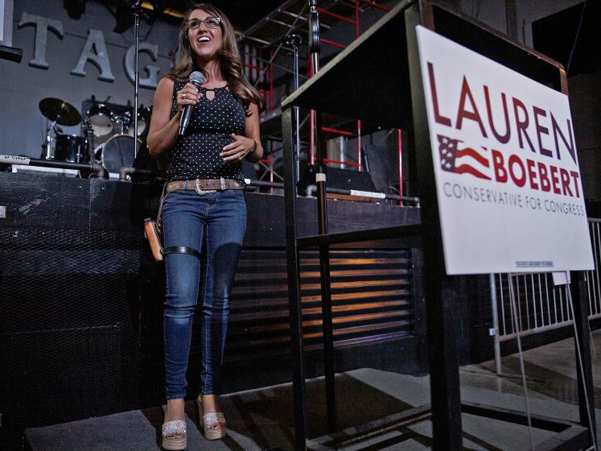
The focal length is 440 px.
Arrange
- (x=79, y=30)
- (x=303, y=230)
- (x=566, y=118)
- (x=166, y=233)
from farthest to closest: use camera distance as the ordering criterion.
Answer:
(x=79, y=30) → (x=303, y=230) → (x=166, y=233) → (x=566, y=118)

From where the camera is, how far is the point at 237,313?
91.7 inches

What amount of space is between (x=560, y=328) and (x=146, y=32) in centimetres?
811

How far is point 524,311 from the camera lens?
3.85 m

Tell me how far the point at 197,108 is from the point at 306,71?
6.39 m

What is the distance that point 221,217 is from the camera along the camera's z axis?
5.61 feet

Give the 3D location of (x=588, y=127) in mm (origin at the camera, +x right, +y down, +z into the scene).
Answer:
(3674, -1247, 5552)

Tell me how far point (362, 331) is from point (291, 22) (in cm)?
551

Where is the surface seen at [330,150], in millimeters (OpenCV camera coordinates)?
(496, -1253, 7313)

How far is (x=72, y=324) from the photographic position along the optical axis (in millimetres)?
1872

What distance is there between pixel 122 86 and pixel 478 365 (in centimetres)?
747

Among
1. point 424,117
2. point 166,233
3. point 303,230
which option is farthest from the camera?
point 303,230

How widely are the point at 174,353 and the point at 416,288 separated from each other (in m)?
1.89

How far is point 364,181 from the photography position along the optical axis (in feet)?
12.6

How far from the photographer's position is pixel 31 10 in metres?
7.10

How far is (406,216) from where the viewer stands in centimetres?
311

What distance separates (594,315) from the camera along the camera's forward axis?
13.4 ft

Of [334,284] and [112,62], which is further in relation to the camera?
[112,62]

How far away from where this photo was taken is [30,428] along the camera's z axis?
174cm

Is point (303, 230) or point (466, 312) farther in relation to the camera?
point (466, 312)

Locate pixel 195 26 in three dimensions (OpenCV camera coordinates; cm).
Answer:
(-43, -81, 179)

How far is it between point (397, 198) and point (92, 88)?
665 cm

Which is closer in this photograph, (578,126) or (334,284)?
(334,284)
